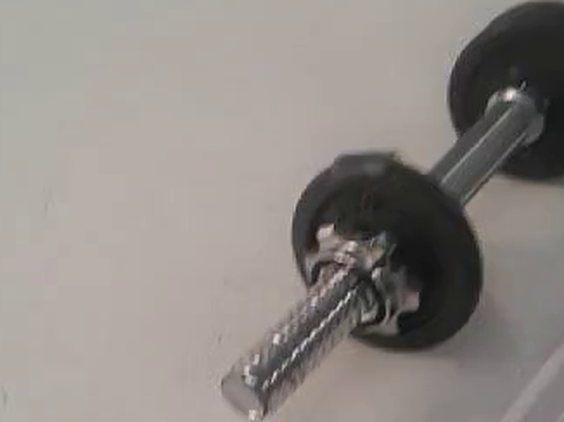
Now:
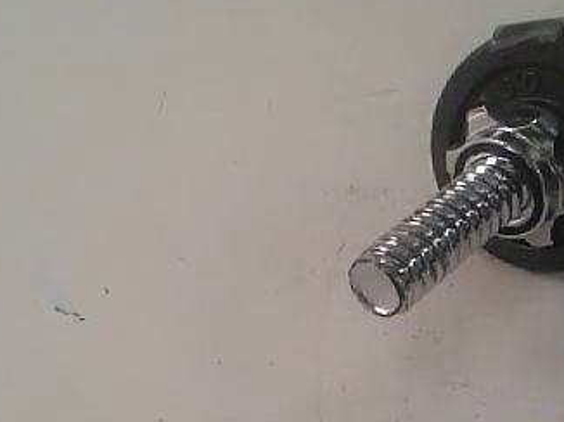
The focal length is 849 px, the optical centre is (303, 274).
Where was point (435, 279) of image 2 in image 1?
[295, 384]
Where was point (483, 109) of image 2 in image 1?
[330, 226]
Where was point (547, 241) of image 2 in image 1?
[395, 330]
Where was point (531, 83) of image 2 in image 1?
[369, 203]
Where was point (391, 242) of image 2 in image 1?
[255, 361]
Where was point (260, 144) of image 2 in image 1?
[146, 243]
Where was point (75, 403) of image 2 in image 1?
out of view
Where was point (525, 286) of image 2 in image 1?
[381, 365]
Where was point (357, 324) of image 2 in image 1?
out of view
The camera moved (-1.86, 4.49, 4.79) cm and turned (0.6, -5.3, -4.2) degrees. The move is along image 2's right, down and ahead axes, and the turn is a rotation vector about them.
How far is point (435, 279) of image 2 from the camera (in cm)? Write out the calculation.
Match in image 1: (295, 384)
Lens distortion: small
Corrected for the turn = (295, 384) rotated by (-0.6, 5.3, 4.2) degrees = (365, 395)
Parallax in y = 395 - 279 = 116 px
Pixels from centre = 395 - 274 = 121 px
Depth = (focal length · move down - pixels from centre · move ahead) / parallax = (849 · 4.49 - 121 · 4.79) / 116 = (3812.01 - 579.59) / 116 = 3232.42 / 116 = 27.9 cm
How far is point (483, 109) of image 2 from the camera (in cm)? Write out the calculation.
Match in image 1: (330, 226)
Lens distortion: small
Corrected for the turn = (330, 226) rotated by (-0.6, 5.3, 4.2) degrees = (412, 240)
Parallax in y = 240 - 109 = 131 px
Pixels from centre = 240 - 274 = -34 px
Depth = (focal length · move down - pixels from centre · move ahead) / parallax = (849 · 4.49 - (-34) · 4.79) / 131 = (3812.01 - (-162.86)) / 131 = 3974.87 / 131 = 30.3 cm
